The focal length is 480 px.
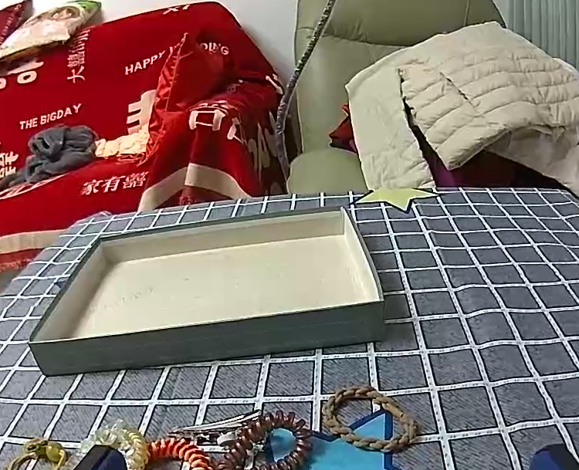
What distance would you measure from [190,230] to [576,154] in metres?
0.764

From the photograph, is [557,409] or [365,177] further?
[365,177]

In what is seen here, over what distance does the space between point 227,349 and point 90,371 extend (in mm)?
120

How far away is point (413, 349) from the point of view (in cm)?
34.2

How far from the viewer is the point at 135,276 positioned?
50.4 centimetres

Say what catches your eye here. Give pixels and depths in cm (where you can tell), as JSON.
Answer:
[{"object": "empty shallow tray", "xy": [215, 329], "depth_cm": 34.3}, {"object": "worktop", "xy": [533, 344], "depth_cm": 32.8}, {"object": "braided bracelet", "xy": [369, 421]}]

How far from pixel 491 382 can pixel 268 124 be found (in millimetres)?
1286

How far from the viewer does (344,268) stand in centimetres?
47.2

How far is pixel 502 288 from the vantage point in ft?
1.328

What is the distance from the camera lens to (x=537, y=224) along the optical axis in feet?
1.763

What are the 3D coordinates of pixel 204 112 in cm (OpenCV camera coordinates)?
(-21.1, -30.7, 114.1)

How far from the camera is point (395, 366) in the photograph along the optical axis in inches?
12.87

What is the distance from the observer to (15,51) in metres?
1.657

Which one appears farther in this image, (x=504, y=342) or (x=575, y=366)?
(x=504, y=342)

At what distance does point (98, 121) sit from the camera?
1728mm

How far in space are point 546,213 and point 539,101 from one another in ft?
1.149

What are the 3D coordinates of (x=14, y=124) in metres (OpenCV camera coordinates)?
(-1.176, -0.517, 1.764)
